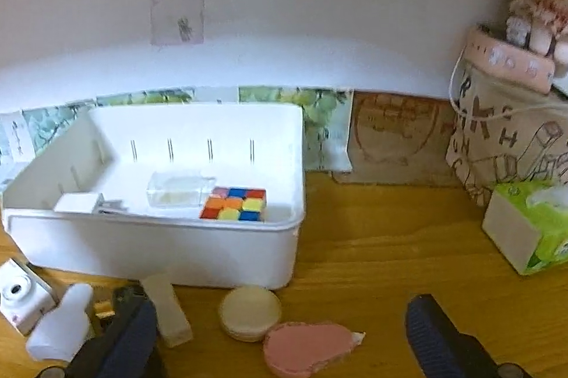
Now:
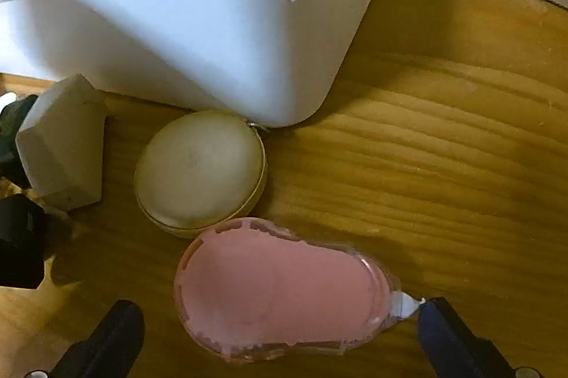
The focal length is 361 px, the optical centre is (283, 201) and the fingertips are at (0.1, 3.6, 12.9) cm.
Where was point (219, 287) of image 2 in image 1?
[286, 349]
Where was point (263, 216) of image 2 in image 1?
[290, 321]
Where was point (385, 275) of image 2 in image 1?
[346, 328]
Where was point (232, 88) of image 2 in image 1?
[254, 276]
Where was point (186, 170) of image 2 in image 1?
[249, 311]
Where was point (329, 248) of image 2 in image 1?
[322, 324]
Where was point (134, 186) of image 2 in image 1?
[223, 323]
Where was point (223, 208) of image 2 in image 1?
[273, 322]
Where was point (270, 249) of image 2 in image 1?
[300, 330]
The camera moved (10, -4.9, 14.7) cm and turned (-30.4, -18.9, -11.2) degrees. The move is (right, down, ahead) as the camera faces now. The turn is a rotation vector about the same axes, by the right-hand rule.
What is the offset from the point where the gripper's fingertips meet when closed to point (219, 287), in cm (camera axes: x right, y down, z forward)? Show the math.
Match in image 1: (286, 349)
Lens distortion: small
Corrected for the turn = (286, 349) rotated by (30.4, 18.9, 11.2) degrees = (397, 161)
Parallax in x = 397 - 219 = 178 px
Pixels from centre = 397 - 283 = 114 px
Depth = (focal length × move right - pixels from centre × move ahead) / parallax = (361 × 10 - 114 × 14.7) / 178 = (3610 - 1675.8) / 178 = 1934.2 / 178 = 10.9 cm
Right of the camera = (x - centre x) × depth / focal length = (219 - 283) × 10.9 / 361 = -1.9 cm
Down from the camera = (y - centre y) × depth / focal length = (287 - 201) × 10.9 / 361 = 2.6 cm
Offset = (right, down, depth) - fingertips = (-1.9, 2.6, 10.9) - (0.1, 3.6, 12.9) = (-2.0, -1.0, -2.0) cm
Would the fingertips close on that exact spot? maybe
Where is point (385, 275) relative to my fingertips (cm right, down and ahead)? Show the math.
Match in image 1: (346, 328)
Lens distortion: too large to triangulate
Depth by eye ≈ 10.9 cm
Right of the camera = (x - centre x) × depth / focal length = (385 - 283) × 10.9 / 361 = 3.1 cm
Down from the camera = (y - centre y) × depth / focal length = (275 - 201) × 10.9 / 361 = 2.2 cm
Offset = (right, down, depth) - fingertips = (3.1, 2.2, 10.9) - (0.1, 3.6, 12.9) = (3.0, -1.4, -2.0) cm
Would the fingertips close on that exact spot? maybe
